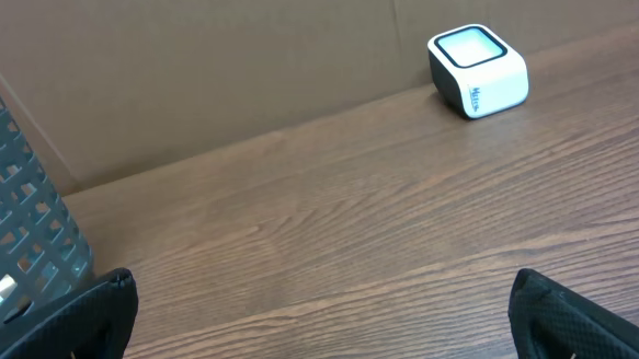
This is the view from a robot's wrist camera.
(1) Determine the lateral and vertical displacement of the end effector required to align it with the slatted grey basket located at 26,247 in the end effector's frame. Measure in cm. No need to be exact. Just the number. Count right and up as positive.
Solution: -24, -12
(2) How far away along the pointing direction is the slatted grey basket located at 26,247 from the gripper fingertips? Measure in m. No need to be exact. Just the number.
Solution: 0.16
